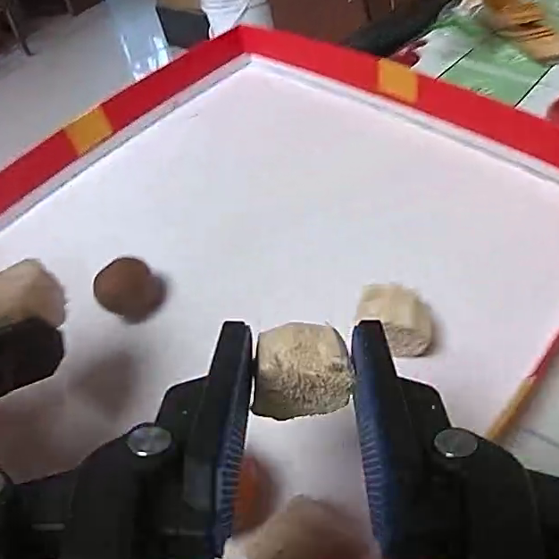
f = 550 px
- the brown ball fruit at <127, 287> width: 2.6 cm
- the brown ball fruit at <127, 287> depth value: 20.3 cm
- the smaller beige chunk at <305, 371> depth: 10.8 cm
